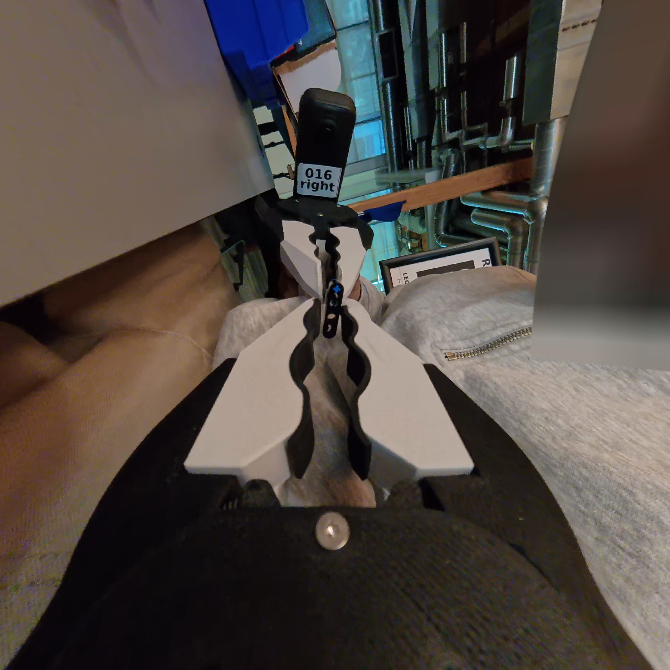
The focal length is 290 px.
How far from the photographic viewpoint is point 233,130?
28.6cm

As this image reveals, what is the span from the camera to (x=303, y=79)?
1.273ft

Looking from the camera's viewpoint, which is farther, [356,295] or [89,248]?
[356,295]

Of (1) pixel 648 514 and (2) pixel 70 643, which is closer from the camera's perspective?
(2) pixel 70 643

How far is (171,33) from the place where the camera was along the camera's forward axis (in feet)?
0.555

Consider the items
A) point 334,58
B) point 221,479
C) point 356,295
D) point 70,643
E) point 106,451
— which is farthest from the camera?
point 334,58

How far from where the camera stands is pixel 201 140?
0.572 feet

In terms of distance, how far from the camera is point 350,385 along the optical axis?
0.535 feet

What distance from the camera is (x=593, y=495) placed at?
0.115 meters

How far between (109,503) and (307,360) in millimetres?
61

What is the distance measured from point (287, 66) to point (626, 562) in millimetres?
531

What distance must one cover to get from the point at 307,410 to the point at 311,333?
4.0 cm

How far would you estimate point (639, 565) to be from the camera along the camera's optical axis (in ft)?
0.323

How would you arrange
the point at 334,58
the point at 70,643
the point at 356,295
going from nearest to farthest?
the point at 70,643, the point at 356,295, the point at 334,58

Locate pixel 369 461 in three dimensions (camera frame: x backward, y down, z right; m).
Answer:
(-0.073, 0.032, 0.009)

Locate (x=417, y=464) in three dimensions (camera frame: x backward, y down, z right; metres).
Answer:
(-0.064, 0.029, 0.019)

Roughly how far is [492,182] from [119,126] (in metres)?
3.381

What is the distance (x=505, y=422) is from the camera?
0.486 feet

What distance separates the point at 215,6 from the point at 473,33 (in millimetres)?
4754

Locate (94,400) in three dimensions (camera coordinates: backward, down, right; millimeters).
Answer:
(-96, 22, -79)

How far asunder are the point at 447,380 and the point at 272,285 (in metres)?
0.245

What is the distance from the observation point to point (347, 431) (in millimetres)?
151

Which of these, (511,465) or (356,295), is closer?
(511,465)
